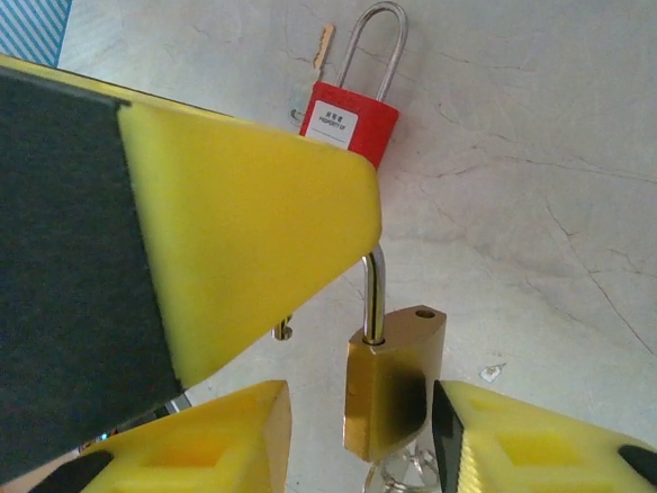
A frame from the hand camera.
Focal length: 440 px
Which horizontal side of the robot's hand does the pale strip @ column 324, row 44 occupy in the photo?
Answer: Left
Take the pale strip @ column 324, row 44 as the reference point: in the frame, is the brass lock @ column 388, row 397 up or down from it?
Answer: Down
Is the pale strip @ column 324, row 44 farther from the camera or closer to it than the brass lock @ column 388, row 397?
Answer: Farther
